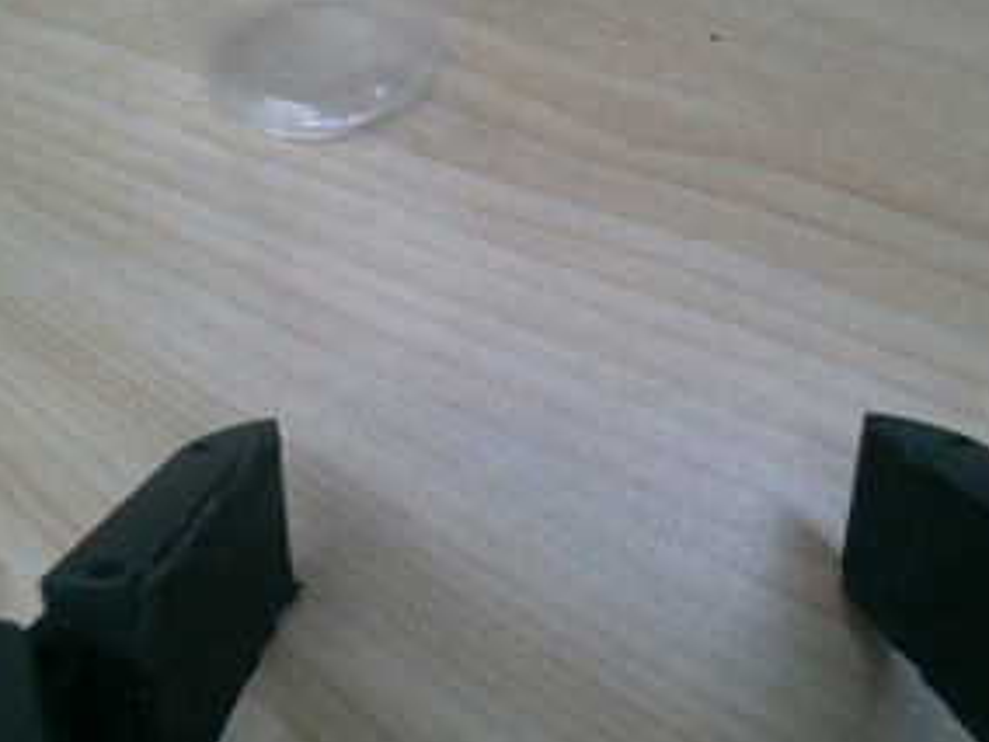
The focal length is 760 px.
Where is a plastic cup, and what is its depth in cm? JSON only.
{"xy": [318, 57], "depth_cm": 15.4}
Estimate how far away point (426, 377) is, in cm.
11.8
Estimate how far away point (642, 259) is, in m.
0.13
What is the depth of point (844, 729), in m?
0.09
